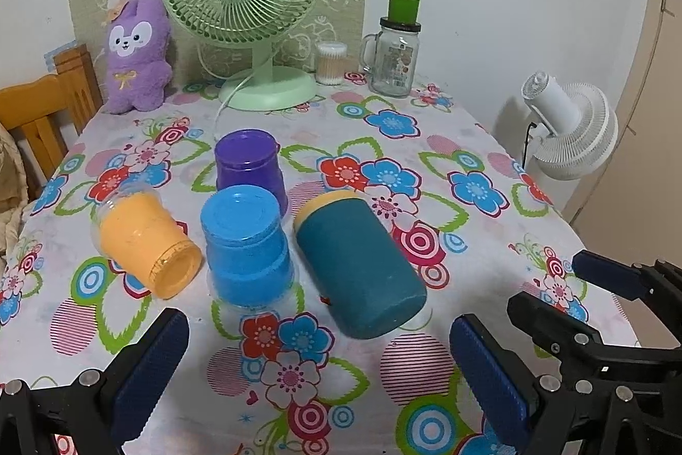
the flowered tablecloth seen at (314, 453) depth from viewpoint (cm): 16
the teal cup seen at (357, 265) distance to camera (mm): 206
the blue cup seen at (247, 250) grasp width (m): 0.06
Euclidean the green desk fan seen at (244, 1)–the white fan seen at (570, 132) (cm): 75
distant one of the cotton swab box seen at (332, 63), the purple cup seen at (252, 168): cotton swab box
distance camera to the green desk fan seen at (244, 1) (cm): 31
